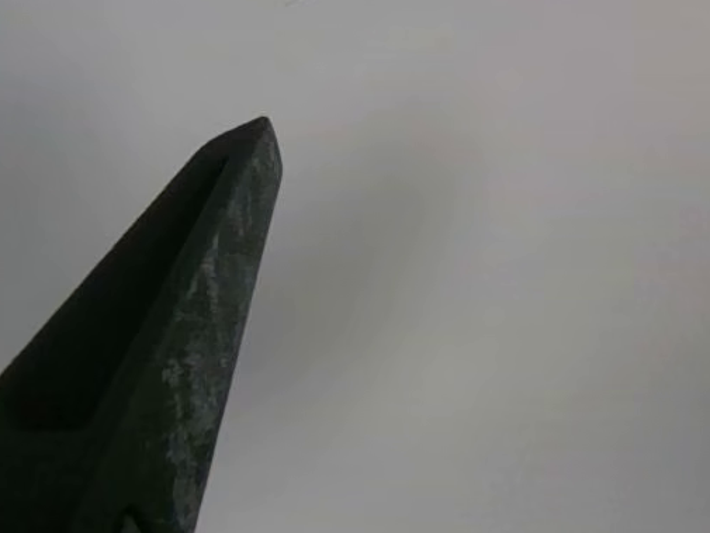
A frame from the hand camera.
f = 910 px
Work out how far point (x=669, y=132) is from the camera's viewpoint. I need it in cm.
25.3 cm

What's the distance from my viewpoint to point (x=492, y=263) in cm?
26.0 cm

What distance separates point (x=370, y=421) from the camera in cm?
26.5 cm

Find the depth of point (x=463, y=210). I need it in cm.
26.2 cm

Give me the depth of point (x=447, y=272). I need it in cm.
26.3 cm

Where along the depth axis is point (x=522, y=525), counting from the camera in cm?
25.8 cm

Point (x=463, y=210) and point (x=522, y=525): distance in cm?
9.0 cm

